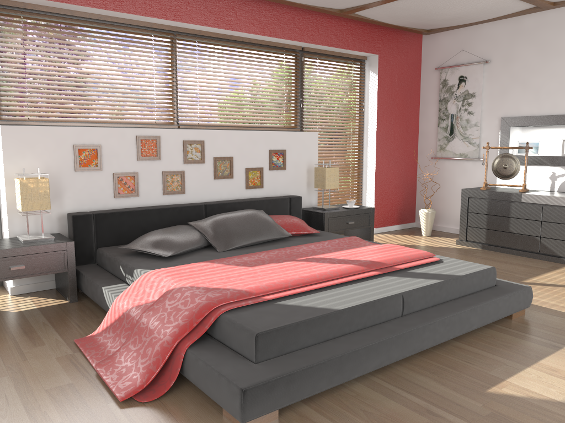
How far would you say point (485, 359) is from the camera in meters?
2.46

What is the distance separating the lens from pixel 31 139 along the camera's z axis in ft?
11.4

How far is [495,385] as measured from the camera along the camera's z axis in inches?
86.5

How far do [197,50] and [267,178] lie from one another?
1.34 m

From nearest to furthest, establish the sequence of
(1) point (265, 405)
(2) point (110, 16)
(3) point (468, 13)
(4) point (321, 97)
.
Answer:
(1) point (265, 405) → (2) point (110, 16) → (3) point (468, 13) → (4) point (321, 97)

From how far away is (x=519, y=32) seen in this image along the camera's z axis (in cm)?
515

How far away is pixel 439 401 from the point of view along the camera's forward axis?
2.06m

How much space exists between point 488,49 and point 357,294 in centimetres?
413

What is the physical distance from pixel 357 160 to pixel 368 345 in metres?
3.94

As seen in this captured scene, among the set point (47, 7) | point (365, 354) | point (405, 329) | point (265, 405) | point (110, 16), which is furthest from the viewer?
point (110, 16)

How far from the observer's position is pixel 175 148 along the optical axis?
414 cm

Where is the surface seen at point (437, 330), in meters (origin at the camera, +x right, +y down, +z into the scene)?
(0.79, 0.60, 2.49)

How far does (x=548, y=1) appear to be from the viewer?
14.8ft

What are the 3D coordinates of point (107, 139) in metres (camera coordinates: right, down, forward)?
(-1.35, -0.56, 3.79)

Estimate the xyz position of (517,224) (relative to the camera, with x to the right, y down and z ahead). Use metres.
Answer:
(2.29, 0.13, 4.76)

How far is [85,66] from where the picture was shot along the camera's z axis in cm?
390

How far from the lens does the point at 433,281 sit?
2761 millimetres

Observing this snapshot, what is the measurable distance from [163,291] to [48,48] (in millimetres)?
2368

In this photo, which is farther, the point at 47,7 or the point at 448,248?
the point at 448,248

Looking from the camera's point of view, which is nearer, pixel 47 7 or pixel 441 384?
pixel 441 384

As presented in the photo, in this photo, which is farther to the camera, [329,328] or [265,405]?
[329,328]

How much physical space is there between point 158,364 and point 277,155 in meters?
2.98

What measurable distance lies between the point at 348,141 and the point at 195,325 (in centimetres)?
397
